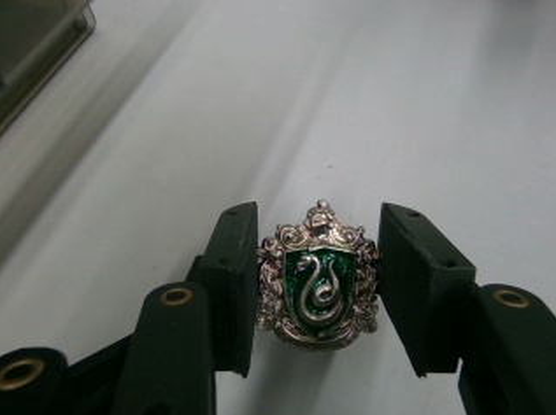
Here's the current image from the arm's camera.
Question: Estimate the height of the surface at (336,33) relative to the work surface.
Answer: 0 mm

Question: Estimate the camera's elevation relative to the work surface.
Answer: 128 mm

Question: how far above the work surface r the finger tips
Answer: 22 mm

